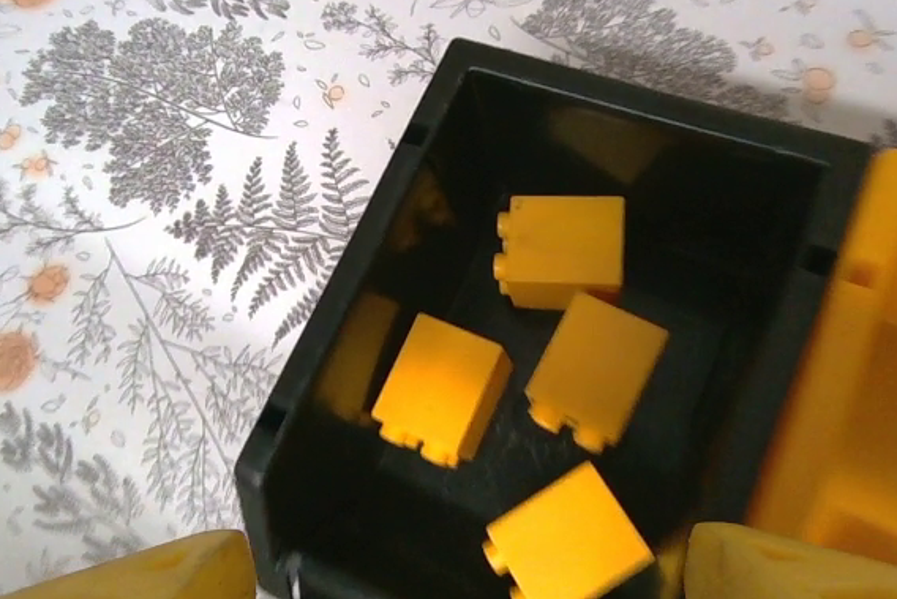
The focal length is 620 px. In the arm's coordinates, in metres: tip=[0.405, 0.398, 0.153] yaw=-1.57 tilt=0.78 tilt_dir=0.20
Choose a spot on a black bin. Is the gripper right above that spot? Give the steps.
Black bin: pixel (646, 108)
Where the gripper would land: (533, 541)
Gap right in the image ≈ 0.041 m
Gap up in the image ≈ 0.112 m
Image right, in the arm's axes = (cos(yaw), sin(yaw)) = (cos(-1.57), sin(-1.57)) = (0.001, -1.000)
Image up, in the arm's axes = (-sin(yaw), cos(yaw)) = (1.000, 0.001)
Move = gap right × image right + gap up × image up = 0.041 × (0.001, -1.000) + 0.112 × (1.000, 0.001) = (0.112, -0.041) m
Goal = tip + move = (0.405, 0.398) + (0.112, -0.041) = (0.517, 0.357) m
Distance to move = √(0.112² + (-0.041)²) = 0.119 m
Lined up (within 0.02 m)? 0.119 ≥ 0.02, so no
